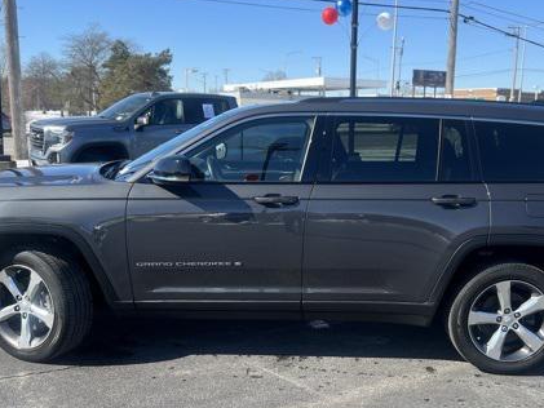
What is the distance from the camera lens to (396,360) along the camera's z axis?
4304 mm

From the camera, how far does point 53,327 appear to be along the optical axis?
4061 millimetres

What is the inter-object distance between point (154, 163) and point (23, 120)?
50.0 feet

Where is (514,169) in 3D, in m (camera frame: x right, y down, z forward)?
(1.58, -0.22, 3.98)

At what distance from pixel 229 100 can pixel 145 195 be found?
9056 millimetres

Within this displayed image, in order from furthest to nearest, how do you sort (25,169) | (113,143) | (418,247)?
1. (113,143)
2. (25,169)
3. (418,247)

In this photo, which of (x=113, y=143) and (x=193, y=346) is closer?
(x=193, y=346)

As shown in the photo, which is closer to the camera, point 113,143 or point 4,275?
point 4,275

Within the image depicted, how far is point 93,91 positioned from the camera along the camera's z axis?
7075 cm

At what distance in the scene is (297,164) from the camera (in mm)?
4027

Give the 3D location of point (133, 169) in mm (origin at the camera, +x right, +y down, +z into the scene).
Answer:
(-912, -226, 4169)

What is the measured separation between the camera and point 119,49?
65.4 meters

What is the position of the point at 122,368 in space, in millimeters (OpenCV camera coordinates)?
(-979, 1078, 4113)

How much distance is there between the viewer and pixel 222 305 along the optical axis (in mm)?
4061

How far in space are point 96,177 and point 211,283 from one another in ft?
3.52

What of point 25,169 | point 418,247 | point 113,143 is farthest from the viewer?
point 113,143

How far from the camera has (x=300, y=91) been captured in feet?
183

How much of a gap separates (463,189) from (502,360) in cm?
117

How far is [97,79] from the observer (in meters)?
71.1

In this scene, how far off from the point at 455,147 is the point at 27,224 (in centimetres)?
278

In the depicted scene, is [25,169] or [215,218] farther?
[25,169]

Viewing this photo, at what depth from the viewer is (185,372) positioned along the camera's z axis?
160 inches

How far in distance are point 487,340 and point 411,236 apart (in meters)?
0.91
